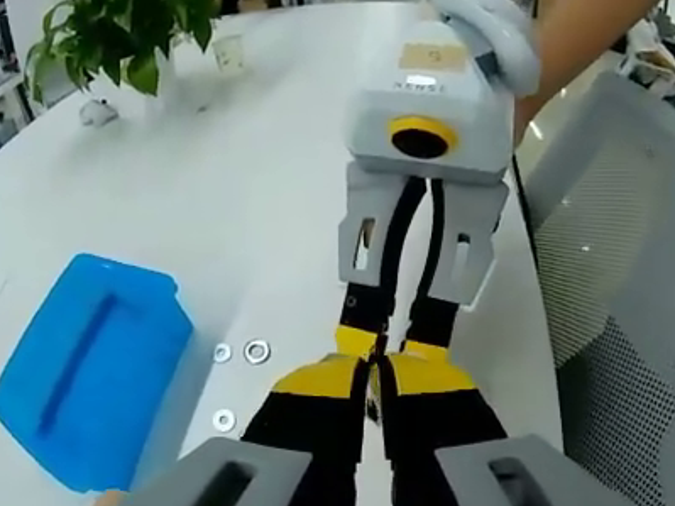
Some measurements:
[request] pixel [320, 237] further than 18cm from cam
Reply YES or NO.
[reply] YES
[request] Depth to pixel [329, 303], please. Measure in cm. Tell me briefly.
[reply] 27cm, roughly.
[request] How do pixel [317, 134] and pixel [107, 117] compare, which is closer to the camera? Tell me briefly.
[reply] Going with pixel [317, 134].
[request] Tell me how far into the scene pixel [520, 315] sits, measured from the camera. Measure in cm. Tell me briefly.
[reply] Depth: 24cm.
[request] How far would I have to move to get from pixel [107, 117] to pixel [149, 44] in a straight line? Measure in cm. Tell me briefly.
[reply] Around 24cm, point to point.
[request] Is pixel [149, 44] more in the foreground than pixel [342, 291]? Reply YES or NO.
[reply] NO
